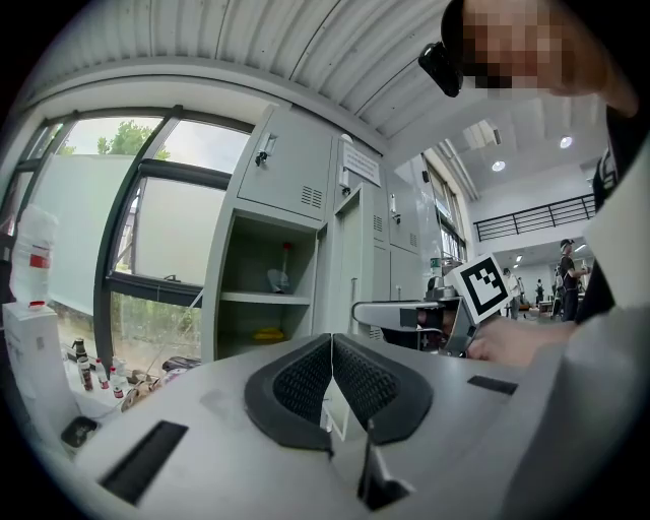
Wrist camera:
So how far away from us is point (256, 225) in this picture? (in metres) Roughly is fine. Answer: I'd say 0.45 metres.
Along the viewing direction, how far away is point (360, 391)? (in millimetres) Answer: Close to 70 millimetres.
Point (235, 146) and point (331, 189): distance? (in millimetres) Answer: 1204 millimetres or so.
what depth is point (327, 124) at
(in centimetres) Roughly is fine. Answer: The depth is 119 centimetres.
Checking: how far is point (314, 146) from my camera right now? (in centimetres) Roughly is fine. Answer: Looks like 49 centimetres.
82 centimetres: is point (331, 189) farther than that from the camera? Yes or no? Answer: no
